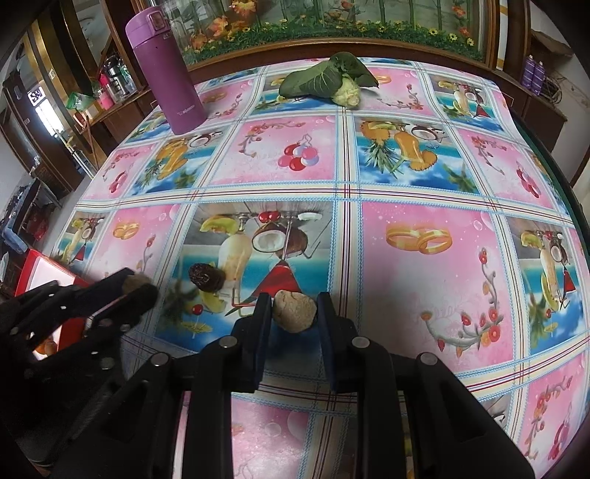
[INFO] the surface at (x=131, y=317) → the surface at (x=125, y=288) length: 1.1 inches.
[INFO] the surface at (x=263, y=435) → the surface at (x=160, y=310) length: 4.7 inches.
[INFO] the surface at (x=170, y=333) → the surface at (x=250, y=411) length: 3.2 inches.
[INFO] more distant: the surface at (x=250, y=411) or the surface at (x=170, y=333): The surface at (x=170, y=333).
